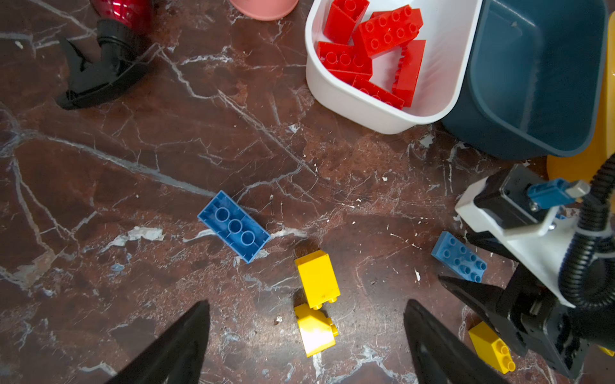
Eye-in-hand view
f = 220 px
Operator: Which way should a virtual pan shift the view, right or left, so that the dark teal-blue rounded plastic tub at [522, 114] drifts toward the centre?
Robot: right
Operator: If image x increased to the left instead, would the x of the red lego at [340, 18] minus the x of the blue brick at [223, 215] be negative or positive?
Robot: negative
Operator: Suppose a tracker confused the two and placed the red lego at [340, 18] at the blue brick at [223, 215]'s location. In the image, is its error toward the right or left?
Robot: left
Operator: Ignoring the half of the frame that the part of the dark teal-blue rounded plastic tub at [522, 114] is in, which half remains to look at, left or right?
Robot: left
